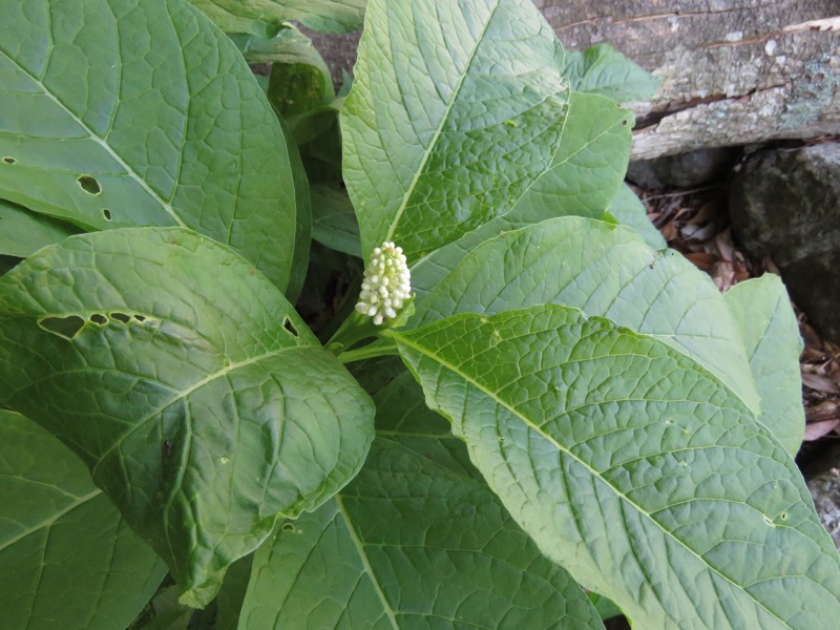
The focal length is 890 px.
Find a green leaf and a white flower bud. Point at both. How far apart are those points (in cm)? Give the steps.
Green leaf: pixel (599, 289), depth ≈ 51.1 cm
White flower bud: pixel (384, 284), depth ≈ 46.7 cm
Gap across the image ≈ 12.1 cm
Depth gap = 51.1 - 46.7 = 4.4 cm
Distance = sqrt(gap across the image^2 + depth gap^2) = sqrt(12.1^2 + 4.4^2) = 12.9 cm
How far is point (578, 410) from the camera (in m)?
0.423
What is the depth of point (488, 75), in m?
0.514
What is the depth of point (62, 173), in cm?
44.4
